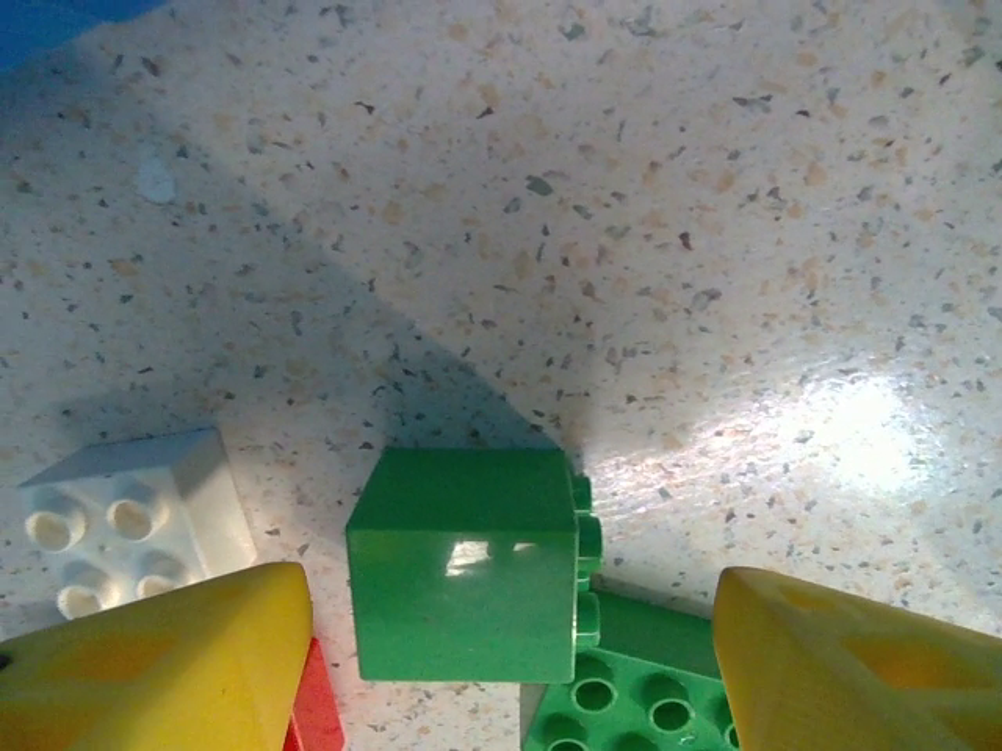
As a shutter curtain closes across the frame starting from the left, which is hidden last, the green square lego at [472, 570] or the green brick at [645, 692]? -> the green brick
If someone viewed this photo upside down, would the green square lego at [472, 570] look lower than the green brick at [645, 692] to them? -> yes
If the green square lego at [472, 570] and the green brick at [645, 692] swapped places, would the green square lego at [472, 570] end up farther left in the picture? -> no
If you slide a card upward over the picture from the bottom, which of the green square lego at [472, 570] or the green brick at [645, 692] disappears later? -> the green square lego
